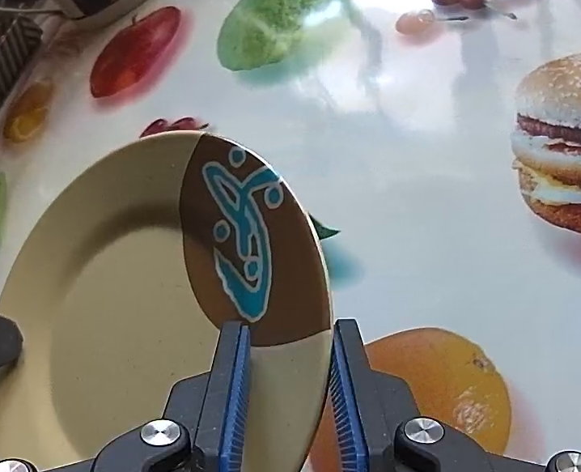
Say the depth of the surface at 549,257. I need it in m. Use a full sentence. The camera is separated from the surface at 549,257 by 0.14 m.
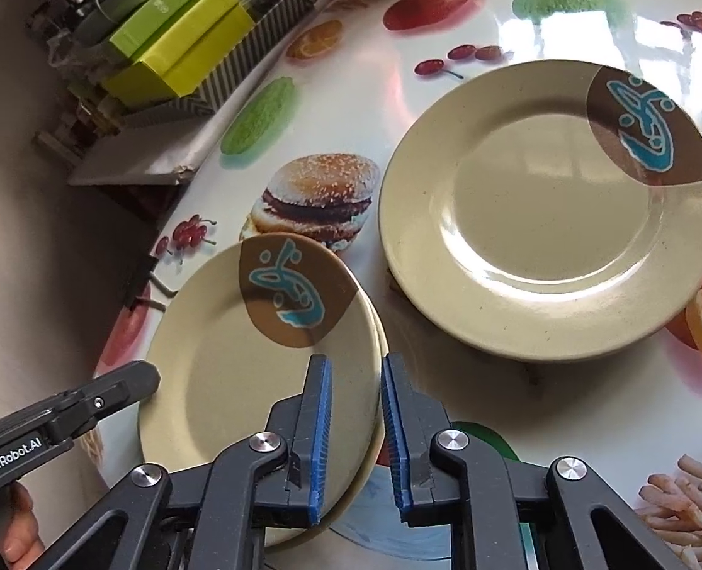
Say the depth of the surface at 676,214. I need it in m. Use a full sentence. The camera is separated from the surface at 676,214 by 0.10 m.
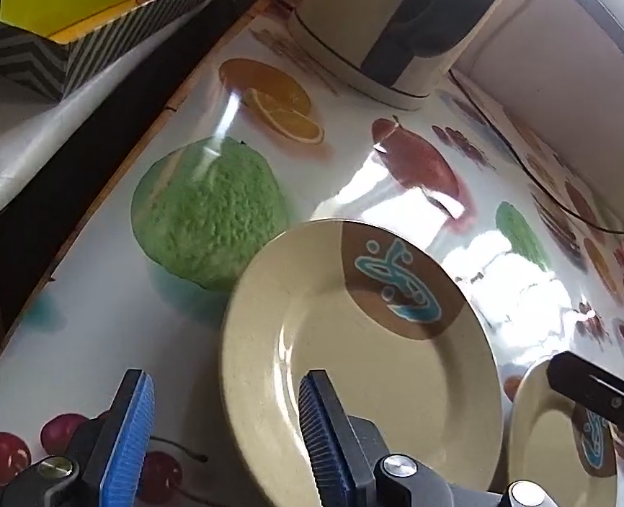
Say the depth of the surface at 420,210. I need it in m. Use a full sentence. The camera is separated from the surface at 420,210 by 0.28 m.
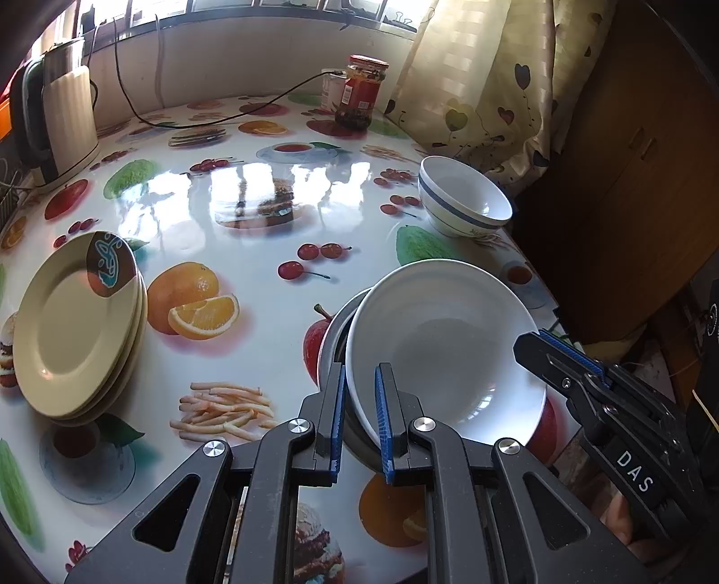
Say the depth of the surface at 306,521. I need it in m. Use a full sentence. The camera is separated from the surface at 306,521 by 0.12 m.
